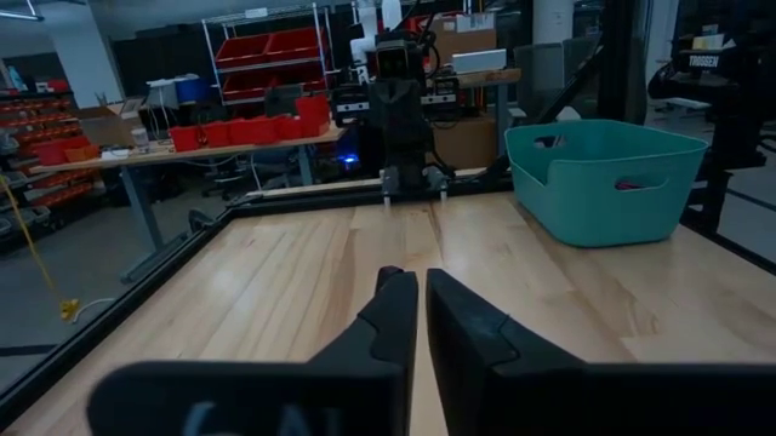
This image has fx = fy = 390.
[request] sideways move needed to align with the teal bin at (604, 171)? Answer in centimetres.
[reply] right by 24 cm
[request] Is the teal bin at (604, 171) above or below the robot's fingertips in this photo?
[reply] above
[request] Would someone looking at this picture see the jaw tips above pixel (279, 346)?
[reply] yes
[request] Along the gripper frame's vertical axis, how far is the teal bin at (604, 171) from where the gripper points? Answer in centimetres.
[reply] down by 4 cm
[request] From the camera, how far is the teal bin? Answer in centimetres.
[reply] 45 cm
